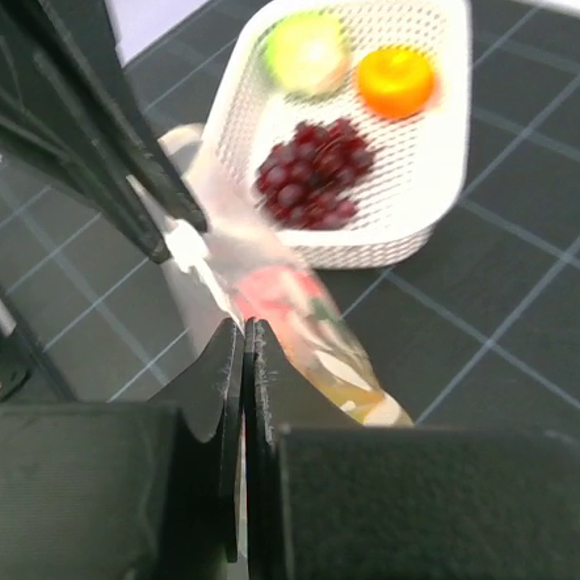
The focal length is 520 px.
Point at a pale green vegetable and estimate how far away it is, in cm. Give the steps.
Location: (306, 49)
Endpoints: (264, 54), (349, 54)
Apparent size = 349 - 264 = 85 px
True size ≈ 9.6 cm
Distance = focal length · true size / apparent size = 520 · 9.6 / 85 = 58.7 cm
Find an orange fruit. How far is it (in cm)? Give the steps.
Location: (396, 75)
Endpoints: (357, 83), (435, 83)
Apparent size = 435 - 357 = 78 px
True size ≈ 7.9 cm
Distance = focal length · true size / apparent size = 520 · 7.9 / 78 = 52.7 cm
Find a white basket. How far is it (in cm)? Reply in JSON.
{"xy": [414, 185], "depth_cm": 52.0}
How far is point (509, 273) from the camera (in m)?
0.45
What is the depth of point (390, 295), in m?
0.47
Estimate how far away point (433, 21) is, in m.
0.55
